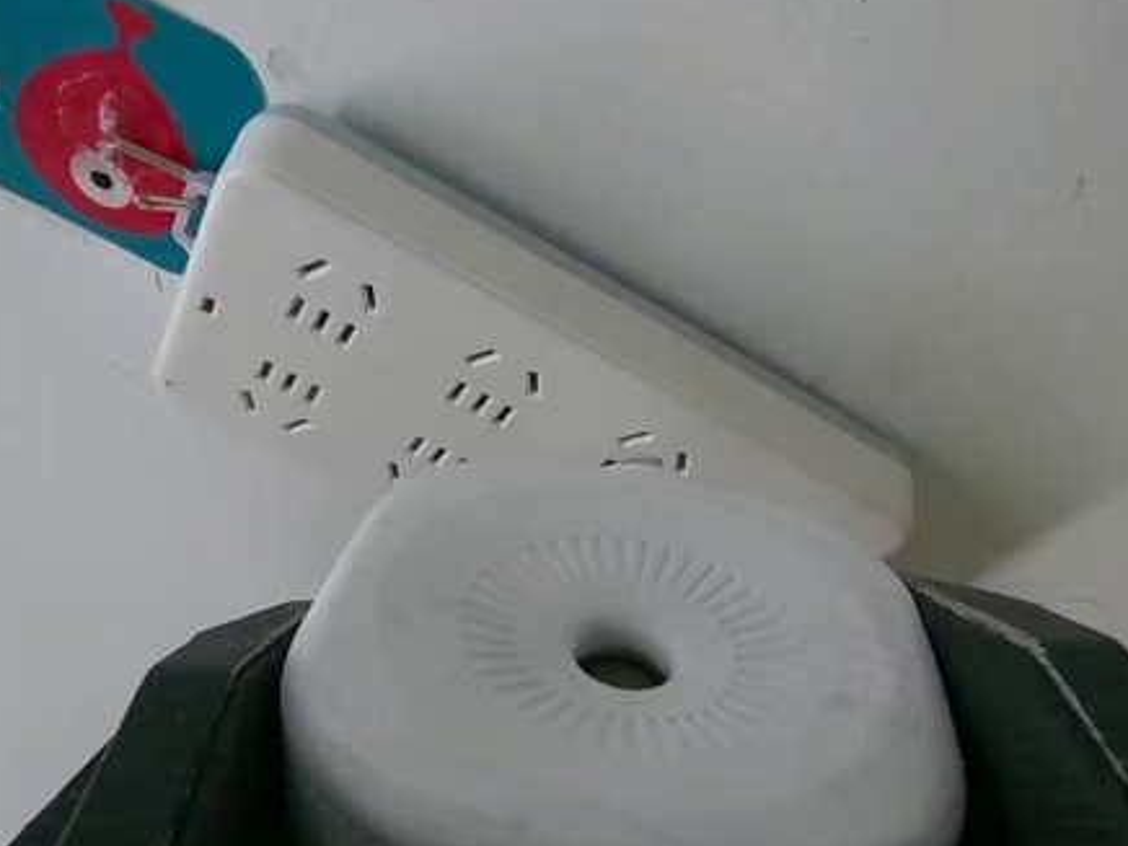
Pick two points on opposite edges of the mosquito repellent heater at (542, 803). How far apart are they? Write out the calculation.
Physical size ≈ 5.0 cm
Endpoints: (293, 803), (961, 803)
Size in the image = 961 - 293 = 668 px
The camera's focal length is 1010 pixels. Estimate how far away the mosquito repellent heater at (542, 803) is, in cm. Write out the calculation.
Distance from the camera = focal length * physical size / size in the image = 1010 * 5.0 / 668 = 7.6 cm
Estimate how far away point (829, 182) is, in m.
0.201
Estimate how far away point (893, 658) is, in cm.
8.5
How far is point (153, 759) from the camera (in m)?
0.068
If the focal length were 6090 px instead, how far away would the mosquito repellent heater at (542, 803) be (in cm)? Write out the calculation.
Distance from the camera = focal length * physical size / size in the image = 6090 * 5.0 / 668 = 45.6 cm
